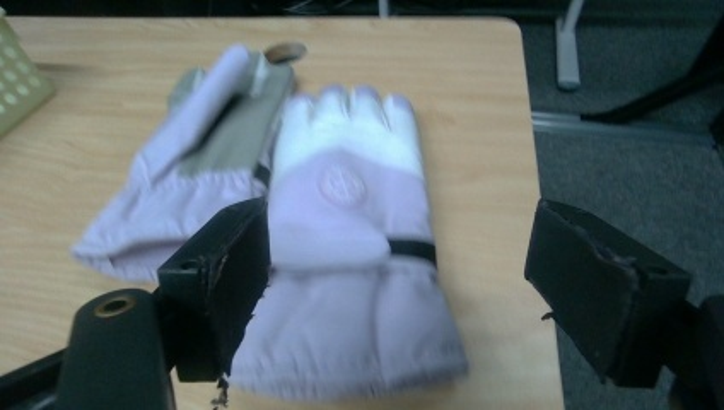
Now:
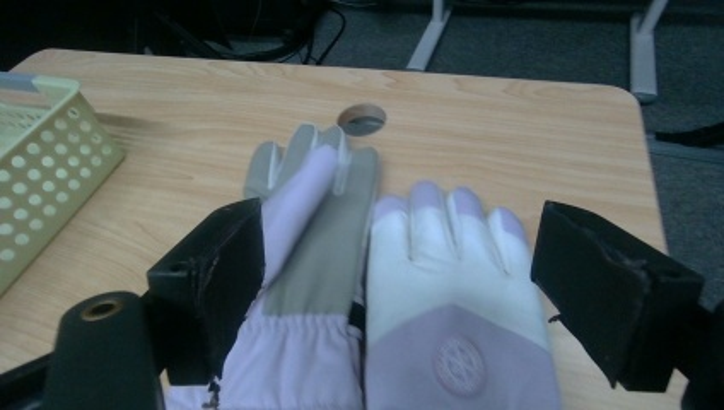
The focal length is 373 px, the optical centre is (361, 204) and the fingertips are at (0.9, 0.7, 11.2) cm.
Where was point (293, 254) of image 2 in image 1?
[209, 134]
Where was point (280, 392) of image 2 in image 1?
[185, 219]
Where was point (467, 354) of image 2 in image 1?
[350, 179]
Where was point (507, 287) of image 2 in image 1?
[391, 139]
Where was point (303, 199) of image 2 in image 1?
[217, 87]
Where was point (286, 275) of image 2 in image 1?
[200, 150]
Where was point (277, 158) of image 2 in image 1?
[202, 76]
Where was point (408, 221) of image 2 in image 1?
[313, 106]
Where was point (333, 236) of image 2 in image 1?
[246, 123]
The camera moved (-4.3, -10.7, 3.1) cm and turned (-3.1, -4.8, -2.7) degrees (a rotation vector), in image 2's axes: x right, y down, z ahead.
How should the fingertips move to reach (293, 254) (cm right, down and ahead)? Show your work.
Match in image 1: (209, 134)
Lens distortion: small
With the camera's turn undone = (209, 134) rotated by (3.1, 4.8, 2.7) degrees = (247, 109)
Parallax in y = 109 − 254 = -145 px
Pixels from centre = 109 − 204 = -95 px
Depth = (focal length × move down − pixels from centre × move ahead) / parallax = (373 × (-10.7) − (-95) × 3.1) / (-145) = (-3991.1 − (-294.5)) / (-145) = -3696.6 / (-145) = 25.5 cm
Right of the camera = (x − centre x) × depth / focal length = (293 − 361) × 25.5 / 373 = -4.6 cm
Down from the camera = (y − centre y) × depth / focal length = (254 − 204) × 25.5 / 373 = 3.4 cm
Offset = (right, down, depth) − fingertips = (-4.6, 3.4, 25.5) − (0.9, 0.7, 11.2) = (-5.5, 2.7, 14.3) cm
Between the fingers? no
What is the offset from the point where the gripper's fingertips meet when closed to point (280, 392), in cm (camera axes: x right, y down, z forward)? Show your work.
Match in image 1: (185, 219)
Lens distortion: small
With the camera's turn undone = (185, 219) rotated by (3.1, 4.8, 2.7) degrees = (222, 191)
Parallax in y = 191 − 392 = -201 px
Pixels from centre = 191 − 204 = -13 px
Depth = (focal length × move down − pixels from centre × move ahead) / parallax = (373 × (-10.7) − (-13) × 3.1) / (-201) = (-3991.1 − (-40.3)) / (-201) = -3950.8 / (-201) = 19.7 cm
Right of the camera = (x − centre x) × depth / focal length = (280 − 361) × 19.7 / 373 = -4.3 cm
Down from the camera = (y − centre y) × depth / focal length = (392 − 204) × 19.7 / 373 = 9.9 cm
Offset = (right, down, depth) − fingertips = (-4.3, 9.9, 19.7) − (0.9, 0.7, 11.2) = (-5.2, 9.2, 8.5) cm
Between the fingers? no
